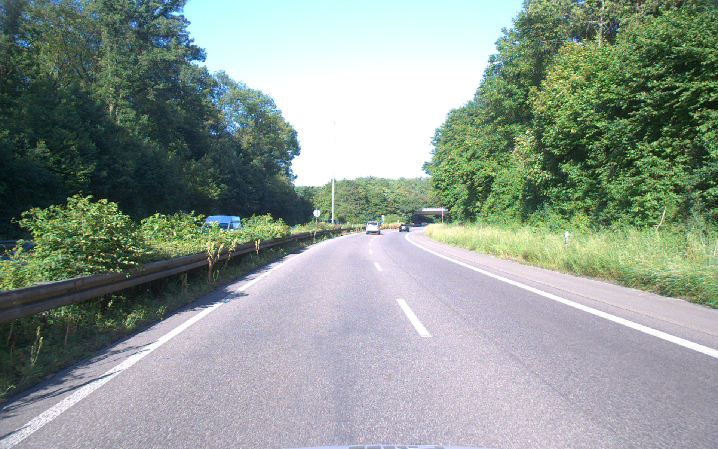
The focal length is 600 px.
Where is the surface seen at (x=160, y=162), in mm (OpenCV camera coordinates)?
(-20157, -5497, 59719)

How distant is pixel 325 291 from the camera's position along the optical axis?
13865 mm

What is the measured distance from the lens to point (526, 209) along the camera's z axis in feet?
135

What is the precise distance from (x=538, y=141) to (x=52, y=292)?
30891mm

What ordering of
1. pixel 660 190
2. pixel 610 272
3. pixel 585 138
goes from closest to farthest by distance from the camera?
pixel 610 272 < pixel 660 190 < pixel 585 138

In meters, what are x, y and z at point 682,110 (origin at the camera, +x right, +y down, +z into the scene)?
(11.30, -3.73, 21.49)

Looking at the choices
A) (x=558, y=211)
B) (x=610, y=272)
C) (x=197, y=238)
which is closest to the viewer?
(x=197, y=238)

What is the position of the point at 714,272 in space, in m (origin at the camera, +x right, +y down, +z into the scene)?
(7.18, 1.00, 12.39)

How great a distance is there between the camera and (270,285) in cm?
1494

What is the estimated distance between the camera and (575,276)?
64.7 ft

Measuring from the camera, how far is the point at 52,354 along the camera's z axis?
21.0 feet

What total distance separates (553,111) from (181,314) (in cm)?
2491

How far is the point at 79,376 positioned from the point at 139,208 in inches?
2094

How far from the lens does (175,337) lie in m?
8.01

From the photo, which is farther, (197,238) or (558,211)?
(558,211)

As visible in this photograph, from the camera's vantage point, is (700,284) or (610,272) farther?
(610,272)

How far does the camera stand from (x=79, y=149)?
44.5 metres

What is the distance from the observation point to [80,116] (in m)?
46.9

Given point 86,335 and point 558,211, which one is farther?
point 558,211

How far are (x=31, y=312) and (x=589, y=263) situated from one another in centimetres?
1656

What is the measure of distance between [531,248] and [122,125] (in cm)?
4905

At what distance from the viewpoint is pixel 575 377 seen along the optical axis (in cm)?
636

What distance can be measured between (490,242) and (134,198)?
36.5 metres
